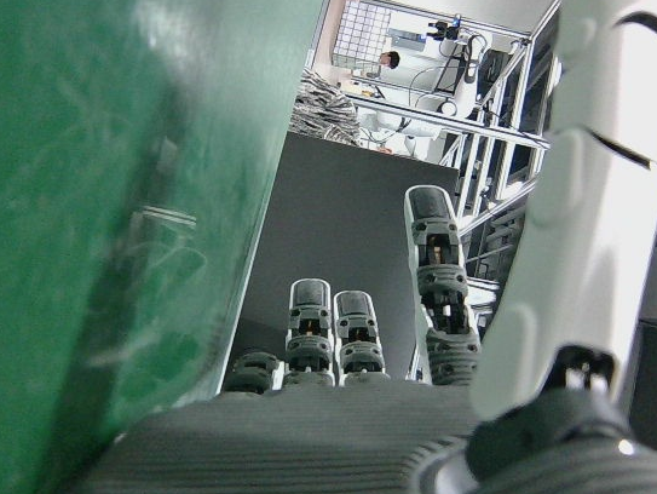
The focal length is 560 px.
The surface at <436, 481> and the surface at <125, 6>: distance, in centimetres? 6.8
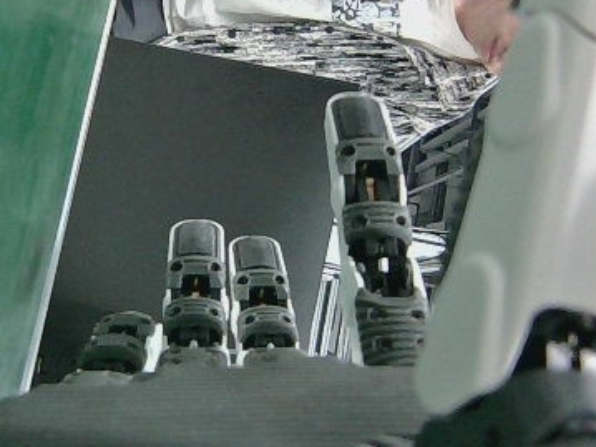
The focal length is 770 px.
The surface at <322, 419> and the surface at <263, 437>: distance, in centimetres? 0.8
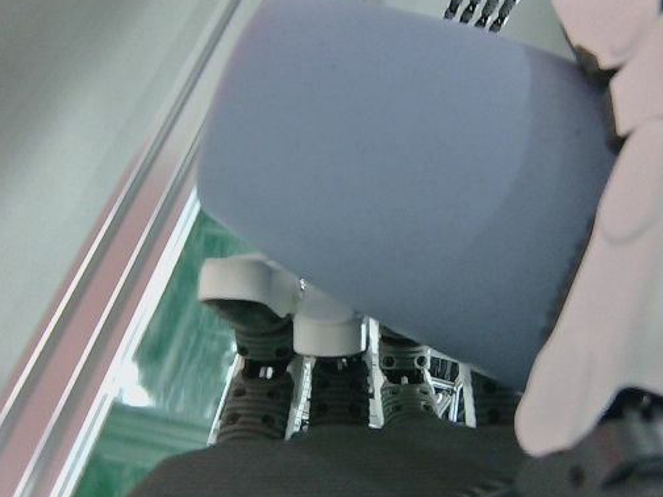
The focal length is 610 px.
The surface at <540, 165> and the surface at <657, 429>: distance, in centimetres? 4.6
